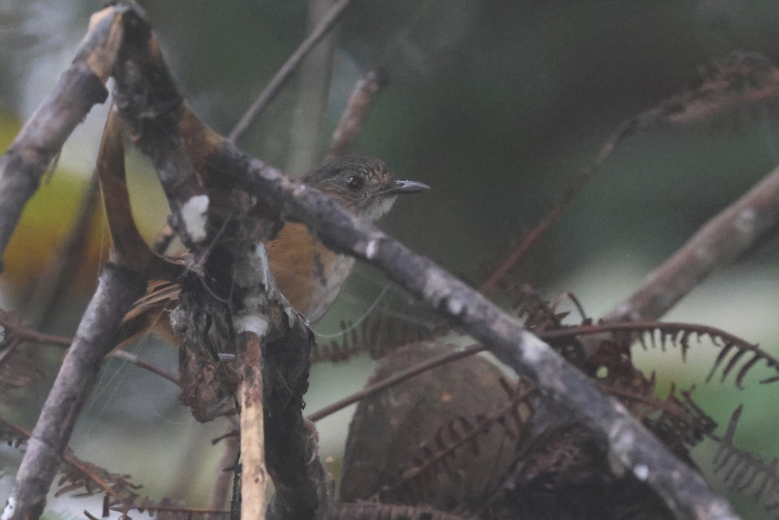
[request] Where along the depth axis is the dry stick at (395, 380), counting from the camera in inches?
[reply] 17.9 inches
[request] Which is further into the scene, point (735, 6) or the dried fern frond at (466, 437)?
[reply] Point (735, 6)
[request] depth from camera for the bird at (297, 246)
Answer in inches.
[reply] 19.6 inches
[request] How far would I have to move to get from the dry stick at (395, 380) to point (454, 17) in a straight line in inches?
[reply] 7.3 inches
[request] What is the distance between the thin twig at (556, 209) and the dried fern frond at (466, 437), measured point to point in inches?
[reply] 4.1 inches
